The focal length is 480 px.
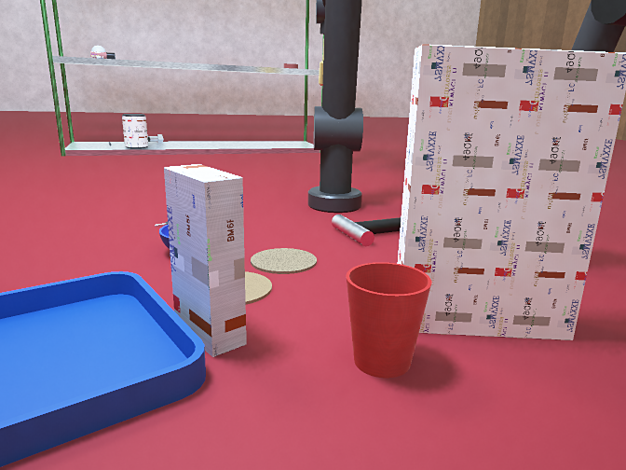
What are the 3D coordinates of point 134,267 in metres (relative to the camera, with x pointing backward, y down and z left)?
(-0.686, 0.045, 0.249)

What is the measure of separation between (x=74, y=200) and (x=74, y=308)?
545 mm

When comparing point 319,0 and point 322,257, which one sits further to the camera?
point 319,0

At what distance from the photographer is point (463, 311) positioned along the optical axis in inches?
19.88

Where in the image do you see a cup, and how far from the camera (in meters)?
(386,315), 0.409 meters

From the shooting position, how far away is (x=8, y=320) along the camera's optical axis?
20.83 inches

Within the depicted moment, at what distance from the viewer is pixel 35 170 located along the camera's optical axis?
1.33m

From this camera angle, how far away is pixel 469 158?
17.95 inches

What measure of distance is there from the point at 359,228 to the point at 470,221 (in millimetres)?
335

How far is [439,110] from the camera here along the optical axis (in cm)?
44.5

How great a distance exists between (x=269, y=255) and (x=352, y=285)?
1.075ft

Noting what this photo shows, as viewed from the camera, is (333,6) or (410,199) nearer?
(410,199)

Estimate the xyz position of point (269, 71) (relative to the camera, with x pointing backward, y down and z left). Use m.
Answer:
(-1.677, -0.569, 0.148)

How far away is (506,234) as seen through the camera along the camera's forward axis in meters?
0.47

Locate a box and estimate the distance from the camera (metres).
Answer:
(208, 254), 0.436 metres

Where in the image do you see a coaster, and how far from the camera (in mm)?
(283, 261), 706 mm

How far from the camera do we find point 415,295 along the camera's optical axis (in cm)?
40.5

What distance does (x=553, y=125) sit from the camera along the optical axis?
44.0cm

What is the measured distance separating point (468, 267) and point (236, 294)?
238 mm
